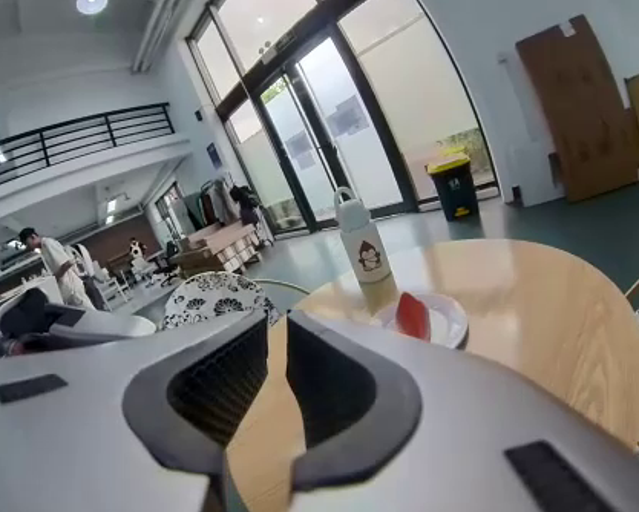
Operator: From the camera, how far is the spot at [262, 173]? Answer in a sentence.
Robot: It's 3.58 metres away.
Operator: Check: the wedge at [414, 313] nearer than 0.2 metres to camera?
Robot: no
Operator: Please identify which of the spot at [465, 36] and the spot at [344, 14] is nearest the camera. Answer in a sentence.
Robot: It looks like the spot at [465, 36] is nearer.
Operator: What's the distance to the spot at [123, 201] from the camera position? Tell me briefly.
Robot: 4.42 metres, roughly.
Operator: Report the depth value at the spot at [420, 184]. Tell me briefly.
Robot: Depth: 2.44 metres.
